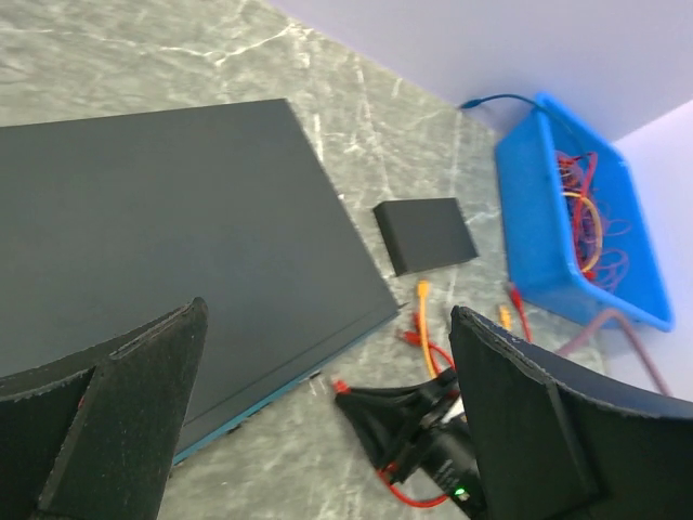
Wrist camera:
Depth check: which is nearer the camera, the point at (358,202) or the point at (275,251)?
Answer:
the point at (275,251)
Depth check: which is nearer the camera, the point at (423,284) or the point at (117,346)?
Answer:
the point at (117,346)
Depth check: which is nearer the camera, the point at (369,317) or the point at (429,313)?
Answer:
the point at (369,317)
